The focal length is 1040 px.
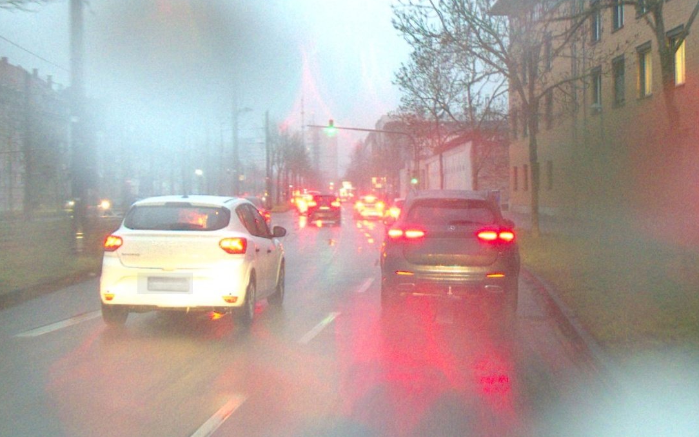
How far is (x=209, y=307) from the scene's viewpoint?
1126 centimetres

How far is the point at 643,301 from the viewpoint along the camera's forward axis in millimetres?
13122

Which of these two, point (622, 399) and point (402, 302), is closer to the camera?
point (622, 399)

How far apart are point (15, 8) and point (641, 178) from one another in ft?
98.4

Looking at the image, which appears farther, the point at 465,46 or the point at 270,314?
the point at 465,46

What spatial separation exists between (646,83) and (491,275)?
102ft

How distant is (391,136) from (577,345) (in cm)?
339

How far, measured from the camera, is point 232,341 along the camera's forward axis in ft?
37.2

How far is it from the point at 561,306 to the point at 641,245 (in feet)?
41.1

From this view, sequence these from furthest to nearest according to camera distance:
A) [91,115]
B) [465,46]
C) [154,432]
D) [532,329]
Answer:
[465,46] > [91,115] > [532,329] > [154,432]

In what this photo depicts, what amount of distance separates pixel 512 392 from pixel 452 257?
1761mm

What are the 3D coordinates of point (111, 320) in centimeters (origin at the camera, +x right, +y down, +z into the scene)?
(-253, 103, 1127)

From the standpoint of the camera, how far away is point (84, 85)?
76.3 ft

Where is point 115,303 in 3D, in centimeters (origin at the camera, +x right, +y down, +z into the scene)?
(-249, 86, 1128)

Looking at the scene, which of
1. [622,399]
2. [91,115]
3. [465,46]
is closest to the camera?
[622,399]

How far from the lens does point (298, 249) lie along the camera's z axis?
11.6m

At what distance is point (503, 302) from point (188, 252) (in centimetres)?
409

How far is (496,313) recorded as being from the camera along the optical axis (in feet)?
42.6

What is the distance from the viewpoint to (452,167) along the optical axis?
516 inches

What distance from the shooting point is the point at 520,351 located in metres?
12.9

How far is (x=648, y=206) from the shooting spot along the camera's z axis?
4054 cm

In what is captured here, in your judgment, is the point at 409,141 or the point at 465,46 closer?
the point at 409,141

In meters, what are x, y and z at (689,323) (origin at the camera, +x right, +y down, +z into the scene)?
(3.68, 1.08, 11.10)
